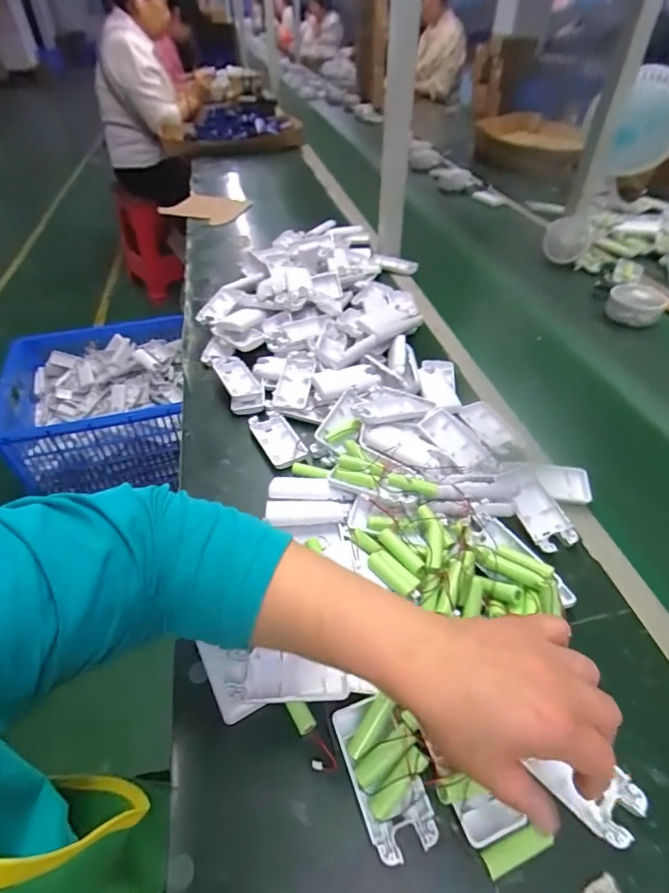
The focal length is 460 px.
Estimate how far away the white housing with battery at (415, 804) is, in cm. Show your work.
Endpoints: (349, 704), (403, 864)
Real span ≈ 12.1 cm
Apparent span = √((403 − 349)² + (864 − 704)²) = 169 px
Distance from the camera = focal length × real span ÷ apparent span = 460 × 12.1 ÷ 169 = 32.9 cm
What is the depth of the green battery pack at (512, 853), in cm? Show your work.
Endpoints: (488, 874), (552, 836)
Real span ≈ 4.9 cm
Apparent span = √((552 − 488)² + (874 − 836)²) = 74 px
Distance from the camera = focal length × real span ÷ apparent span = 460 × 4.9 ÷ 74 = 30.5 cm
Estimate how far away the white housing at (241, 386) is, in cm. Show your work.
Endpoints: (227, 357), (253, 414)
Real span ≈ 8.9 cm
Apparent span = √((253 − 227)² + (414 − 357)²) = 63 px
Distance from the camera = focal length × real span ÷ apparent span = 460 × 8.9 ÷ 63 = 65.0 cm
